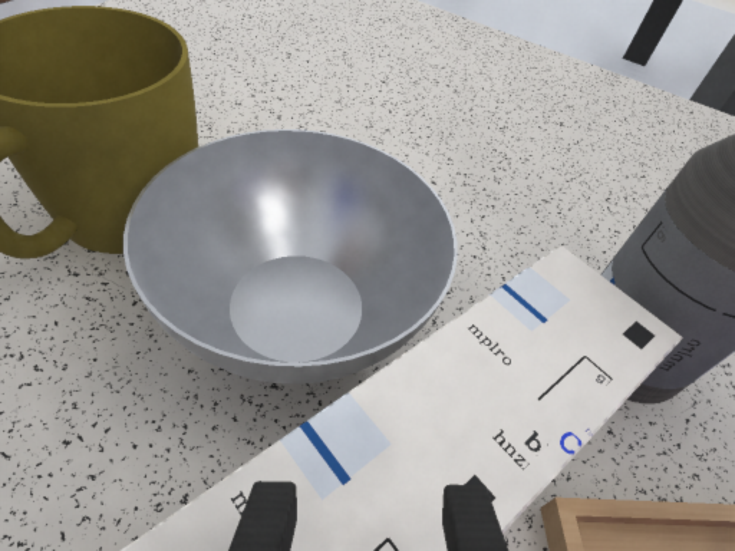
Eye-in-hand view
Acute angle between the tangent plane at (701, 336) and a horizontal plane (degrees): 90 deg
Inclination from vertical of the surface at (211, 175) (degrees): 17 deg
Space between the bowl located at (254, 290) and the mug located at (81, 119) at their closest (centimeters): 0.7 cm
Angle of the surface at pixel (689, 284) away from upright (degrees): 0 deg
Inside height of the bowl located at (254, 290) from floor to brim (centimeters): 5.4 cm
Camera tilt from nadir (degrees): 41 deg
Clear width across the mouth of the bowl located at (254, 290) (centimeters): 12.3 cm
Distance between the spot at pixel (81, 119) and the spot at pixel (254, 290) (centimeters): 9.8 cm
